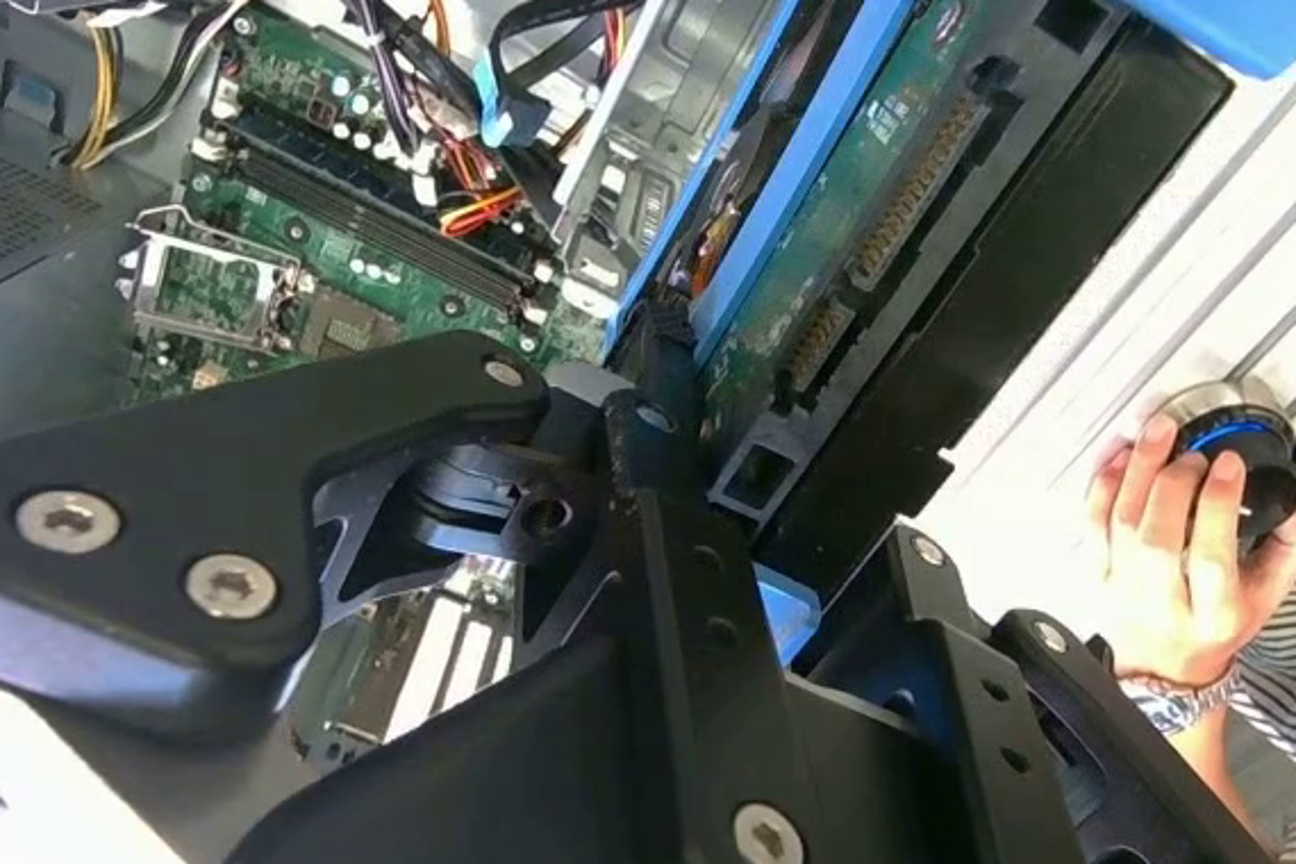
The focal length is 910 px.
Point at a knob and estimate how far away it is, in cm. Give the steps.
Pixel: (1231, 414)
Opposite edges: (1198, 388), (1290, 515)
Size in pixels = sqrt((1290 - 1198)^2 + (515 - 388)^2) = 157 px
Physical size: about 7.3 cm
Depth = focal length * physical size / size in pixels = 910 * 7.3 / 157 = 42.3 cm
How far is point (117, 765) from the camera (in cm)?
6.0
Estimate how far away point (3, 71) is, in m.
0.378
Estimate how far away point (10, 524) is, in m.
0.061
